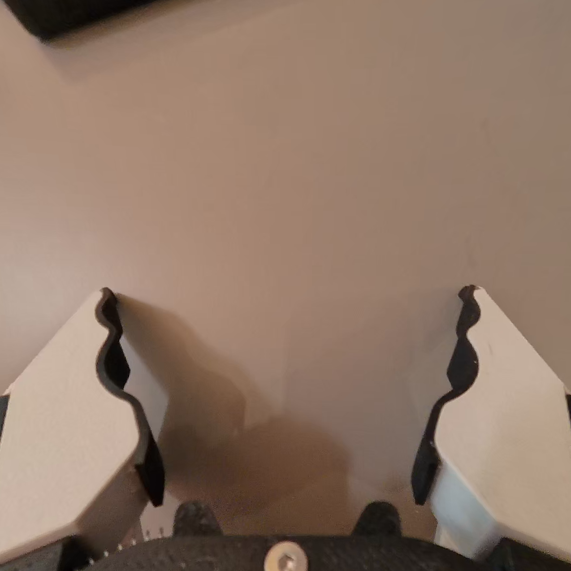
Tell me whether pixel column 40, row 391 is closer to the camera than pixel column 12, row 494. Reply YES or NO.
NO
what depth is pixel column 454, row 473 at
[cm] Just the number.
6.2
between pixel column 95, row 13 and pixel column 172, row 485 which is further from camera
pixel column 95, row 13
